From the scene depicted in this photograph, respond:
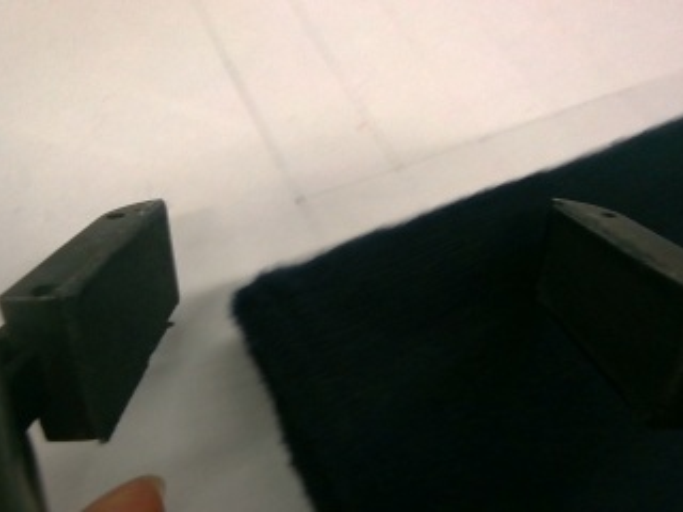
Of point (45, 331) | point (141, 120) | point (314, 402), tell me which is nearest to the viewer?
point (45, 331)

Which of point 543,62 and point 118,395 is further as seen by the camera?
point 543,62

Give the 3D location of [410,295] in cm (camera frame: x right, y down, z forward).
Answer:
(1.5, 0.8, 9.9)

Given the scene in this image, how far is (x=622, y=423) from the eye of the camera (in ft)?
0.32

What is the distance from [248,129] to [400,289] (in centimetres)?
6.5

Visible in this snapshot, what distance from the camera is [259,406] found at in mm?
94

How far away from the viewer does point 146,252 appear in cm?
8.4

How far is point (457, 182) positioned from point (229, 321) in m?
0.07

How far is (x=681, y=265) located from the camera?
0.235 feet

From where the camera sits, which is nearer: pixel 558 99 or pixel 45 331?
pixel 45 331

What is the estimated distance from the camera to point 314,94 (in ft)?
0.46

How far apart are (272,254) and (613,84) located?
0.440 ft

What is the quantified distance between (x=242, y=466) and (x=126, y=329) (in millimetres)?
38

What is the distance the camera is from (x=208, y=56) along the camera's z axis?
140mm

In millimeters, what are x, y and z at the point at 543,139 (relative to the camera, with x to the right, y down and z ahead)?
(62, -36, 144)

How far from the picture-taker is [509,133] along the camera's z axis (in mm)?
143

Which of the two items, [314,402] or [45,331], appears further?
[314,402]

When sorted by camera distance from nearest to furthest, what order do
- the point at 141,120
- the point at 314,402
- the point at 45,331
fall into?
the point at 45,331, the point at 314,402, the point at 141,120

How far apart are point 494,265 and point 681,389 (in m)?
0.04

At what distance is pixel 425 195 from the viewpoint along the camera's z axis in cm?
12.9

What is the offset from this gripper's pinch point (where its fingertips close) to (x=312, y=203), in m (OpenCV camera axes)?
(-0.010, -0.009, 0.015)

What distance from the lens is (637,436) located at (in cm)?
9.7

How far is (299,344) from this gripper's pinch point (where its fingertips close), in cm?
3.0

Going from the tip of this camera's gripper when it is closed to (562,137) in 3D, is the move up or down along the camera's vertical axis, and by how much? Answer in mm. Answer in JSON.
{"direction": "up", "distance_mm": 33}

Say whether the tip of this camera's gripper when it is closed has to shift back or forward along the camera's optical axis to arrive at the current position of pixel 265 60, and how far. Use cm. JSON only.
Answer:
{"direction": "forward", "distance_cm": 3.5}

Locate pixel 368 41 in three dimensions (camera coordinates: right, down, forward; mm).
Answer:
(9, -70, 152)

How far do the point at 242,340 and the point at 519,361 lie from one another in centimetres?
6.0
